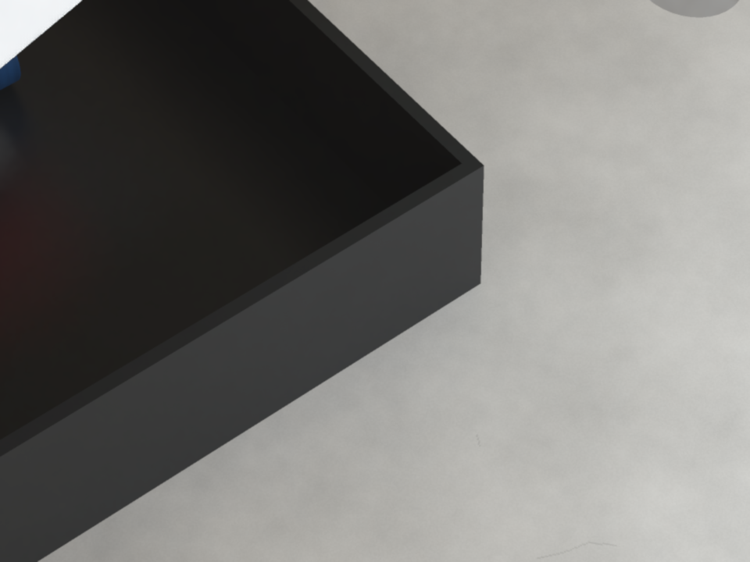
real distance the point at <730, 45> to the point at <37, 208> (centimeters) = 32
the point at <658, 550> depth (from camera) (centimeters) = 79
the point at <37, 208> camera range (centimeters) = 90
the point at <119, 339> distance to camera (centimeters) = 85
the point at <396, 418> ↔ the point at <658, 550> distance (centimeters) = 12
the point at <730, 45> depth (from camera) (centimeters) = 95
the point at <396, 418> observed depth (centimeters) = 83
